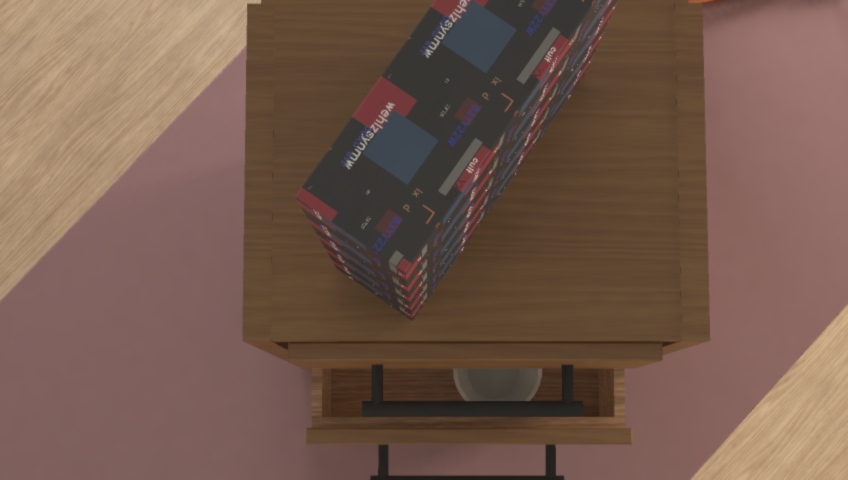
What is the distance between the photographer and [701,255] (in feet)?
3.155

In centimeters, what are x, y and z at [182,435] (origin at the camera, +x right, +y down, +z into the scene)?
(-22.5, 18.2, 141.8)

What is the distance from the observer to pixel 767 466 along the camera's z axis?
2.175 metres

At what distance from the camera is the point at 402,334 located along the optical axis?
956 mm

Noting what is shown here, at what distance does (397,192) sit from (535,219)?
31.7 centimetres

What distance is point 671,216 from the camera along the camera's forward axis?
965 mm

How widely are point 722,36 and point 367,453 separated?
1.714 ft

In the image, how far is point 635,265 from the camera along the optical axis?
96.1 cm

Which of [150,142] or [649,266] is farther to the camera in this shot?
[150,142]

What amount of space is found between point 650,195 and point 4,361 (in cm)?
72.2

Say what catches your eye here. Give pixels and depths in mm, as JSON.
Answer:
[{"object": "box", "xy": [445, 137], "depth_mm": 662}]

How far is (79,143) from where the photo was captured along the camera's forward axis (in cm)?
223.5

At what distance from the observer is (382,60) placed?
3.208ft

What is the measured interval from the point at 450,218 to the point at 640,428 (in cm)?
77.0

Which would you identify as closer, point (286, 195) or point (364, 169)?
point (364, 169)

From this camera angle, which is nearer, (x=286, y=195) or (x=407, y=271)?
(x=407, y=271)

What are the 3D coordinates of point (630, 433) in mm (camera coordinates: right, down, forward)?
(152, 142, 1119)

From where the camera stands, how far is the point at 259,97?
0.975 meters
